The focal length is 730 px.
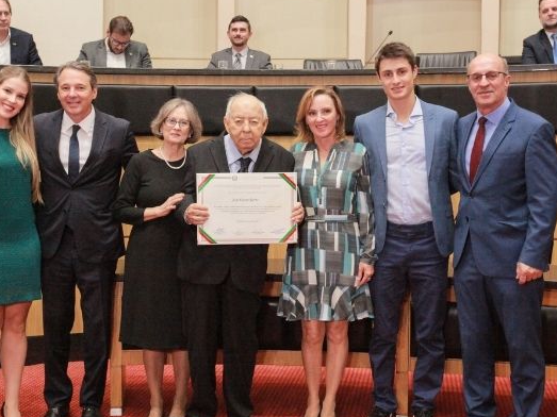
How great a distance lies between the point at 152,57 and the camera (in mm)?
7730

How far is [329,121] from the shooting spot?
258 centimetres

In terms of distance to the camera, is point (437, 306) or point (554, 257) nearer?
point (437, 306)

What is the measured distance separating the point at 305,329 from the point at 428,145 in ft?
2.61

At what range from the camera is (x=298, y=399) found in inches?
124

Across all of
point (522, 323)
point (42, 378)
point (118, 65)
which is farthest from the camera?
point (118, 65)

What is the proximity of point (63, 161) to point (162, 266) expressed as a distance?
0.53 meters

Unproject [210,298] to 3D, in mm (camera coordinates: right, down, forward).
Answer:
(-239, 315, 2541)

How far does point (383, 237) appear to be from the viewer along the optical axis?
102 inches

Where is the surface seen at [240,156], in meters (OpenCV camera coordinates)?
(-0.14, -0.18, 2.57)

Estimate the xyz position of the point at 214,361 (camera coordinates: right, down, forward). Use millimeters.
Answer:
(-230, 550, 2608)

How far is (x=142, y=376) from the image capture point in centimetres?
348

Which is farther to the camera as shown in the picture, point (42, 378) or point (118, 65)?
point (118, 65)

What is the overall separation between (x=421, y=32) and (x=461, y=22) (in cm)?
43

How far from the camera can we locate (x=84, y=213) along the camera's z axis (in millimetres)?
2659

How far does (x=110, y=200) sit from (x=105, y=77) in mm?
1442

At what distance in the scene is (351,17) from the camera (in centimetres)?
781

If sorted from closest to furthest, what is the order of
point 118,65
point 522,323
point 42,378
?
point 522,323
point 42,378
point 118,65

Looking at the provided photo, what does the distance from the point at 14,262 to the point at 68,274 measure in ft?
0.77

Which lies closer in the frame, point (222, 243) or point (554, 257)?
point (222, 243)

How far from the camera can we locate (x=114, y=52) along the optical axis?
5358mm

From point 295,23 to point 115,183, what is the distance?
5.53 meters

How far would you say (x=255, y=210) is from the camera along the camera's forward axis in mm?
2496
